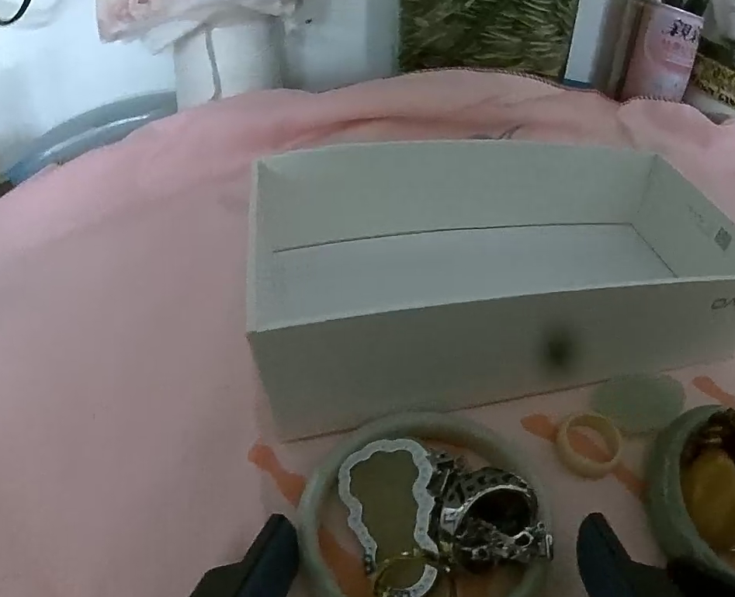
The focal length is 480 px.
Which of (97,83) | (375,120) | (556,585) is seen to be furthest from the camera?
(97,83)

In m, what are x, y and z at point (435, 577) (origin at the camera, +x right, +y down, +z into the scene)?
(0.015, 0.068, 0.101)

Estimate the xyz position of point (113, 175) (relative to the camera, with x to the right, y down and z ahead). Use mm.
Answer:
(-146, -77, 242)

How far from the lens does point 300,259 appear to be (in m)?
0.196

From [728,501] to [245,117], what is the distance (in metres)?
0.275

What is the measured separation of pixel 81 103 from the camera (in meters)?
0.332

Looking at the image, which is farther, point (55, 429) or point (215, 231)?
point (215, 231)

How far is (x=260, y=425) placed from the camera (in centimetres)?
14.1

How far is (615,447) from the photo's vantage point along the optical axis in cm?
12.9

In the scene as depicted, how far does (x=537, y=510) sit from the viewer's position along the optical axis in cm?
11.1

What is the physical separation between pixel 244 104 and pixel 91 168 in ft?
0.310

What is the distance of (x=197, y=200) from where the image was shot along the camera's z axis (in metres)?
0.238

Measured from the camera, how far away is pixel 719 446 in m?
0.111

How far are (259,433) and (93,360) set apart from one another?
0.082 metres

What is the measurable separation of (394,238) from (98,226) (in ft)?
0.536

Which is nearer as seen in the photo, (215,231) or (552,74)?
(215,231)

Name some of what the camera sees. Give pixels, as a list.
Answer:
- pale bangle (428, 531)

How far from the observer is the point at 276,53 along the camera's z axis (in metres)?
0.273
